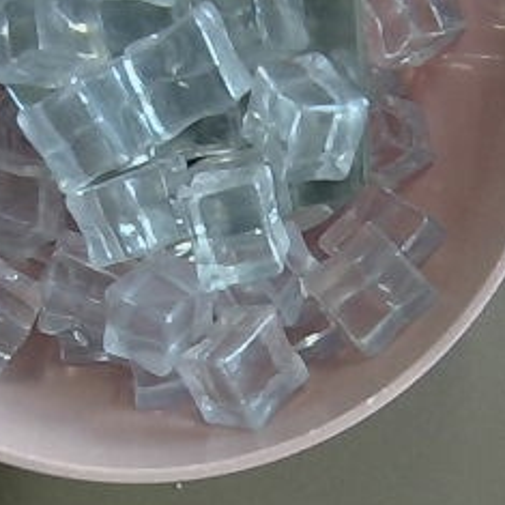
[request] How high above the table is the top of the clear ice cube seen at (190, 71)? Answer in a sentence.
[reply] Measured up from the table, the highest point of the clear ice cube seen at (190, 71) is at 0.096 meters.
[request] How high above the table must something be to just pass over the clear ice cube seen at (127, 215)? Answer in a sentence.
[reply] Measured up from the table, the highest point of the clear ice cube seen at (127, 215) is at 0.088 meters.
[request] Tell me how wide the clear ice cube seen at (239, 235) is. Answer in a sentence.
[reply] The span of the clear ice cube seen at (239, 235) from edge to edge is 0.021 meters.
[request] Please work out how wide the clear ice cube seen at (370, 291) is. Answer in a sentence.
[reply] A gripper closing on the clear ice cube seen at (370, 291) needs an opening of about 0.024 meters.
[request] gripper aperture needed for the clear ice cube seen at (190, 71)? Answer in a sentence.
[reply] The real width of the clear ice cube seen at (190, 71) is roughly 0.025 meters.
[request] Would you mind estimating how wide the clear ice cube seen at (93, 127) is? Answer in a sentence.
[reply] The width across the clear ice cube seen at (93, 127) works out to 0.027 meters.
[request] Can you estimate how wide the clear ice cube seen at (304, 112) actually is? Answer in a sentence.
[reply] The breadth of the clear ice cube seen at (304, 112) is about 0.028 meters.
